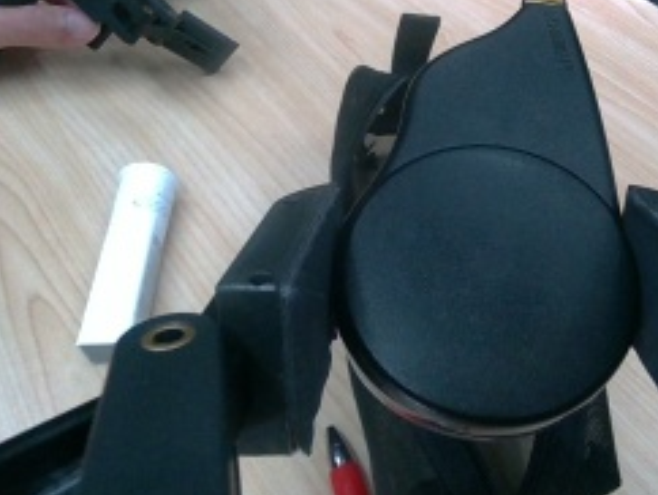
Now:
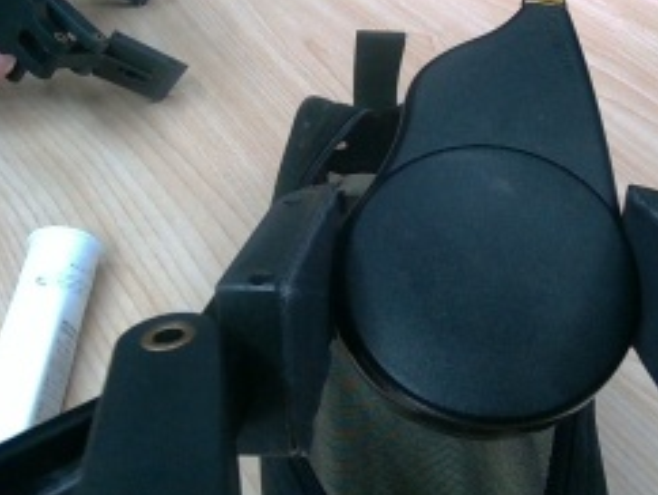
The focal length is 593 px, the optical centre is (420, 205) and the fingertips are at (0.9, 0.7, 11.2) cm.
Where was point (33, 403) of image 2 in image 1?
[137, 299]
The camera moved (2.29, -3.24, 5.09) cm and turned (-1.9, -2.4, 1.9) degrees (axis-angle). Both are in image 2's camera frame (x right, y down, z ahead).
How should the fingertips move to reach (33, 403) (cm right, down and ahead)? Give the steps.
In image 1: (137, 299)
Lens distortion: small
Corrected for the turn = (137, 299) rotated by (1.9, 2.4, -1.9) degrees = (171, 286)
Parallax in x = 171 - 33 = 138 px
Pixels from centre = 171 - 420 = -249 px
Depth = (focal length * move right - pixels from centre * move ahead) / parallax = (593 * 2.29 - (-249) * 5.09) / 138 = (1357.97 - (-1267.41)) / 138 = 2625.38 / 138 = 19.0 cm
Right of the camera ≈ -12.5 cm
Down from the camera ≈ 6.5 cm
Offset = (right, down, depth) - fingertips = (-12.5, 6.5, 19.0) - (0.9, 0.7, 11.2) = (-13.4, 5.8, 7.8) cm
Would the fingertips close on that exact spot? no
